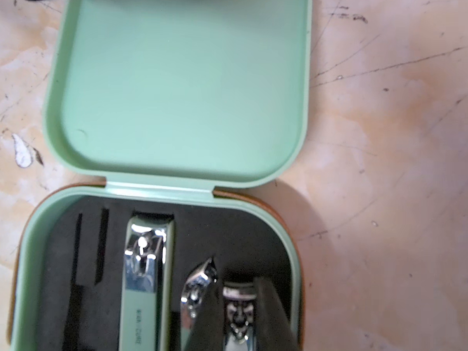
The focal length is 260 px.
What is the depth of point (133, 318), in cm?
10.4
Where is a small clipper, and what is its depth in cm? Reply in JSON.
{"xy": [239, 349], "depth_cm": 10.3}
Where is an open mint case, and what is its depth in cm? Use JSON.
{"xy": [23, 329], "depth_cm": 10.2}
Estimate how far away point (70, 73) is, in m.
0.118
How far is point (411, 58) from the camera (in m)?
0.113
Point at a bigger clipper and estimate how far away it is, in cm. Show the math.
Pixel: (146, 289)
Edge pixels: (121, 303), (166, 305)
Span in pixels = sqrt((166 - 121)**2 + (305 - 303)**2) = 45 px
Real span ~ 1.8 cm
Depth = focal length * real span / span in pixels = 260 * 1.8 / 45 = 10.4 cm
